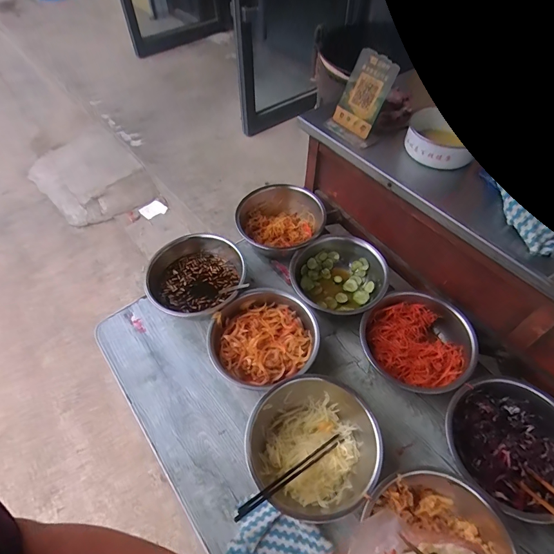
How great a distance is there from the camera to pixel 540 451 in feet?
1.984

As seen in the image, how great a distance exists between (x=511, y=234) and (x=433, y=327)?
0.235 metres

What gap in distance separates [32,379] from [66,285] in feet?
1.389

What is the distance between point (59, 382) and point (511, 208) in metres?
1.619

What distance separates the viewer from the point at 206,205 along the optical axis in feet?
5.881

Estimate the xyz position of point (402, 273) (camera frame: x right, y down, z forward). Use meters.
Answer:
(0.284, -0.008, 0.820)

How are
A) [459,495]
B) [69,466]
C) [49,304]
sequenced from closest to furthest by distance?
[459,495] → [69,466] → [49,304]

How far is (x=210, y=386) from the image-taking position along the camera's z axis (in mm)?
706

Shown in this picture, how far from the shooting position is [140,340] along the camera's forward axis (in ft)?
2.525

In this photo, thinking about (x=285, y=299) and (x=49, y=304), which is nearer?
(x=285, y=299)

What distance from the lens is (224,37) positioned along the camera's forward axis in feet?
8.089

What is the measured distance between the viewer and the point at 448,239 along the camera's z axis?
25.88 inches

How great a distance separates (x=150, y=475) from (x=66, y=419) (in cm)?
40.1

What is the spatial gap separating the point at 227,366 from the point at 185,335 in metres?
0.133

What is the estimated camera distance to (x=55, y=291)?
1.635 meters

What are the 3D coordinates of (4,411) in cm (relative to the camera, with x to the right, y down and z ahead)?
(-104.6, 51.9, 139.8)

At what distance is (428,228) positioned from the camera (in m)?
0.687

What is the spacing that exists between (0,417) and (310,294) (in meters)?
1.360

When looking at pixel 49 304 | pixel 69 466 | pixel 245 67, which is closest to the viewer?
pixel 69 466

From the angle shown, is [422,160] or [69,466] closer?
[422,160]

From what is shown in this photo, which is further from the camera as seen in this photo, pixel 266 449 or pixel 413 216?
pixel 413 216

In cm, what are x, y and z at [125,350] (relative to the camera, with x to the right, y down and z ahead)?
(-31.3, 15.2, 75.0)

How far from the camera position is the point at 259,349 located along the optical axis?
69.8cm
